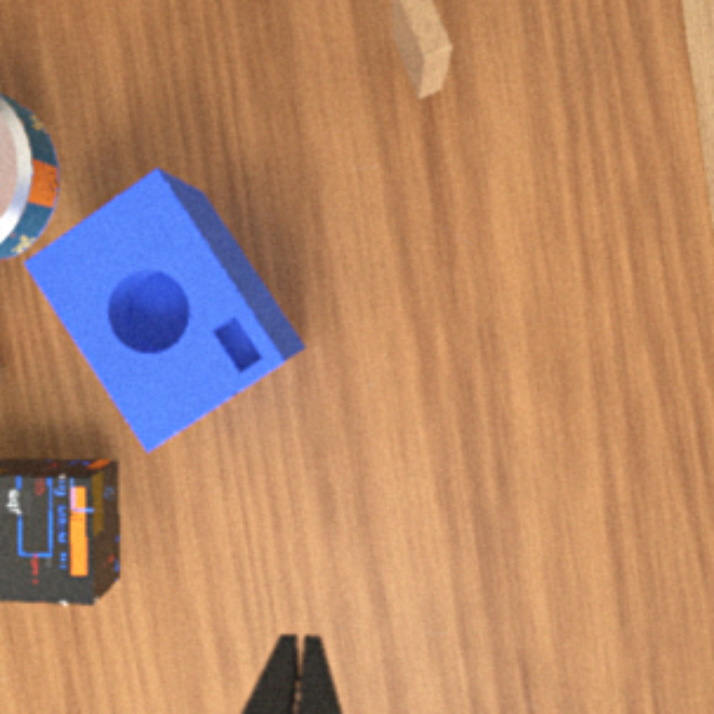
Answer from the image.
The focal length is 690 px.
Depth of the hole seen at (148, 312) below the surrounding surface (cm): 2.3
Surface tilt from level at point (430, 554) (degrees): 0
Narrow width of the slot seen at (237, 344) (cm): 1.1
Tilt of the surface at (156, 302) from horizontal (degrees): 0
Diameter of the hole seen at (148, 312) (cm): 3.3
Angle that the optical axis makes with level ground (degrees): 84
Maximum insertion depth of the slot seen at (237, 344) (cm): 1.0
